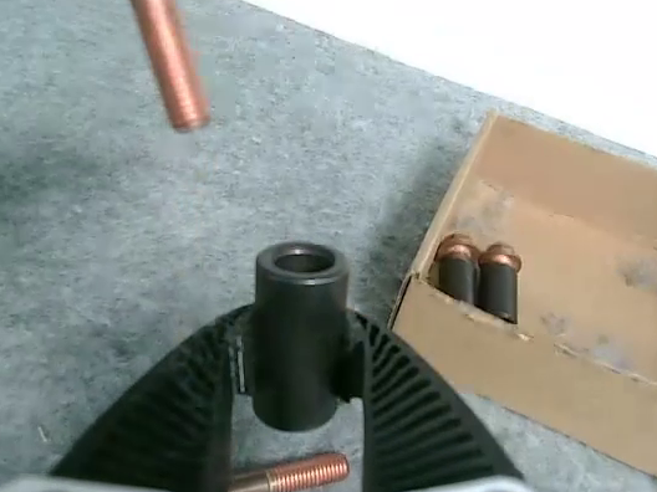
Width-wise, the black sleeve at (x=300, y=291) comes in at 0.022 m.
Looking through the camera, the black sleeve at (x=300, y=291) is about 0.103 m away.
